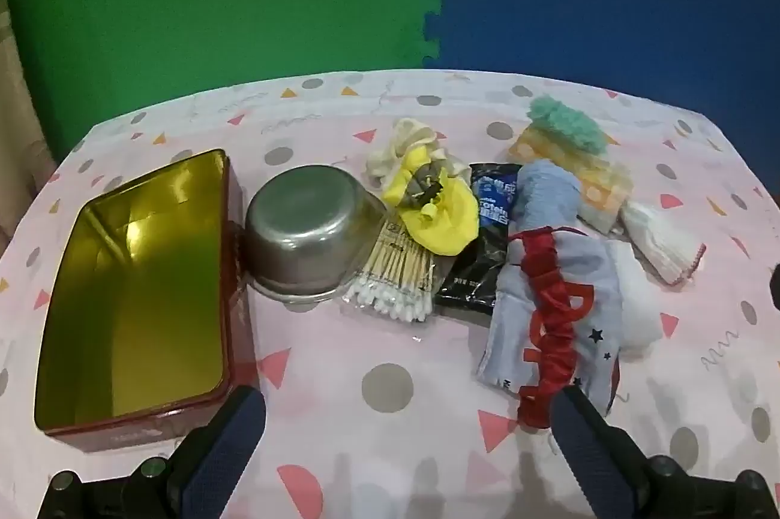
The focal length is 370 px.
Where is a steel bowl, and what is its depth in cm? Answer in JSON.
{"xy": [314, 223], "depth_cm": 24.9}
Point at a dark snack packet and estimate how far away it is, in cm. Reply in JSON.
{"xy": [468, 286], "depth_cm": 24.7}
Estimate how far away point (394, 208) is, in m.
0.288
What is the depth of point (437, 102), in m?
0.425
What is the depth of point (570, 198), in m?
0.267
